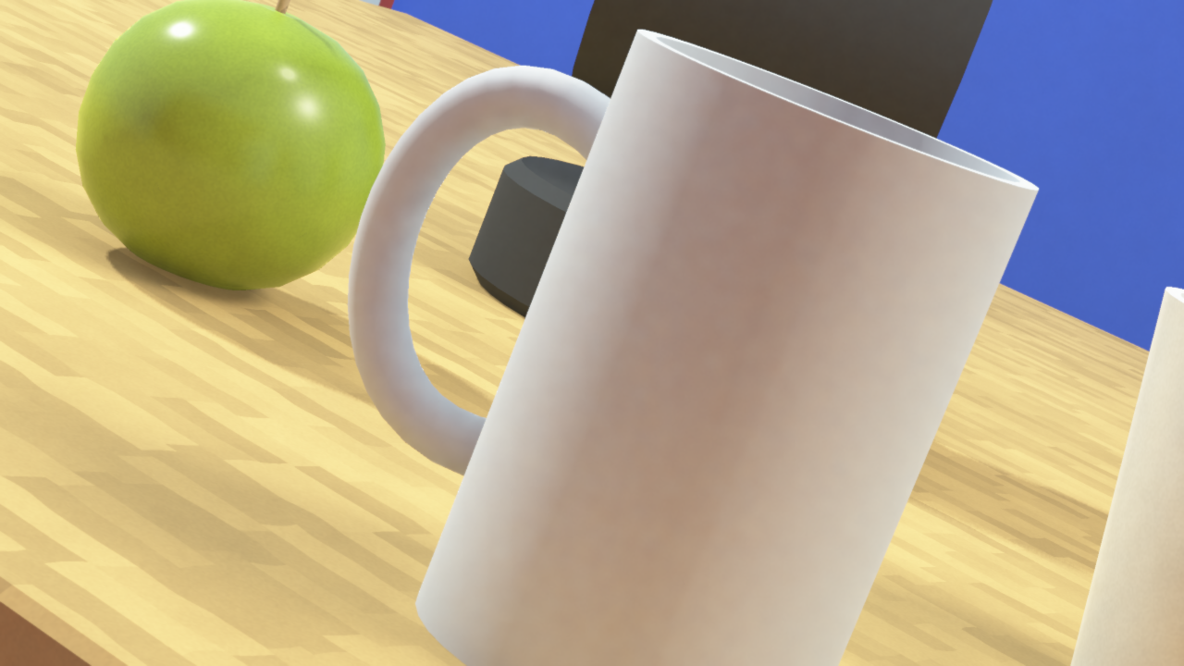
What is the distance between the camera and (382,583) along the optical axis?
1.334 feet

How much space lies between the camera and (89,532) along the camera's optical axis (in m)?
0.376

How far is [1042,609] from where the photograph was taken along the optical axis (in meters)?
0.577

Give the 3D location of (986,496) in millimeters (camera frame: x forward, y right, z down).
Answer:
(690, 106, 44)

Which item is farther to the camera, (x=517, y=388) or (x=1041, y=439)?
(x=1041, y=439)

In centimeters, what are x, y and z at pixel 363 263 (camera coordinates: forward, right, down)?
(41.9, -3.7, -1.1)

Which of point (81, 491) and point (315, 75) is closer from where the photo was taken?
point (81, 491)

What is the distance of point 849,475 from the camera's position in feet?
1.226

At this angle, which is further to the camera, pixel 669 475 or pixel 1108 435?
pixel 1108 435

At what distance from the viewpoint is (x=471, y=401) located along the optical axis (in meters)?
0.559

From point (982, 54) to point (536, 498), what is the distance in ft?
3.176

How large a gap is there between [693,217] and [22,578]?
0.105m

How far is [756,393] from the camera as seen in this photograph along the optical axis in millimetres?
366

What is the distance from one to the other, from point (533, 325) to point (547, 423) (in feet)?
0.058

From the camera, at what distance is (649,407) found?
369mm

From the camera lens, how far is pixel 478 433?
412 millimetres

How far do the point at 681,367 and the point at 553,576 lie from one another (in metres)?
0.037

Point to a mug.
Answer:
[688,362]
